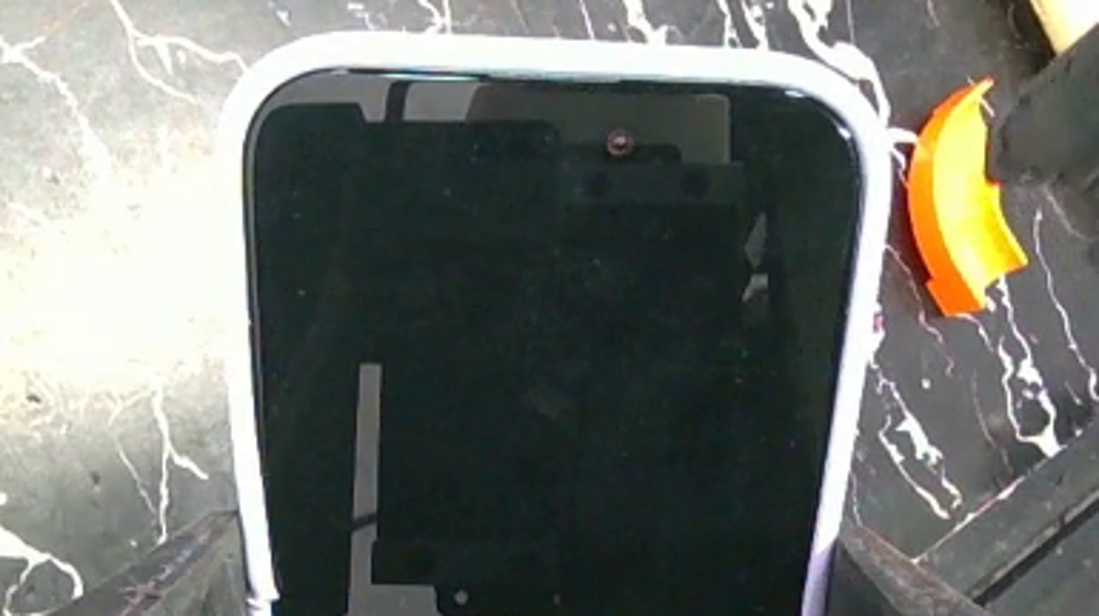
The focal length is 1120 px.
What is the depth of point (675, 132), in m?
0.121
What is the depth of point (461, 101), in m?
0.120
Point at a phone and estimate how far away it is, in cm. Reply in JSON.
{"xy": [558, 352], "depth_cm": 12.9}
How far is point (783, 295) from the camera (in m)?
0.126
